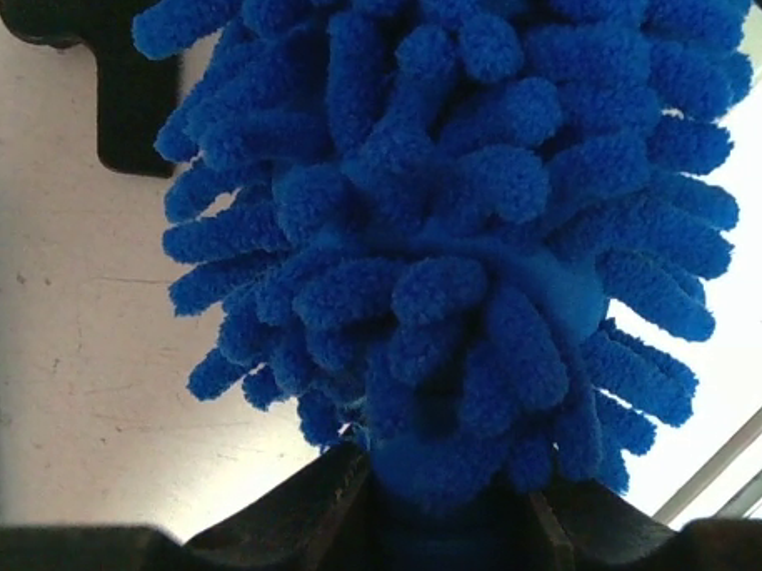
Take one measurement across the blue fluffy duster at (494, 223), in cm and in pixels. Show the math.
Physical span ≈ 10.0 cm
Edges: (174, 223), (732, 223)
Span in pixels = 732 − 174 = 558 px
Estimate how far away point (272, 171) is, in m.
0.110
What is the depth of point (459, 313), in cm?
9.8
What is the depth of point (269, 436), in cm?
22.8
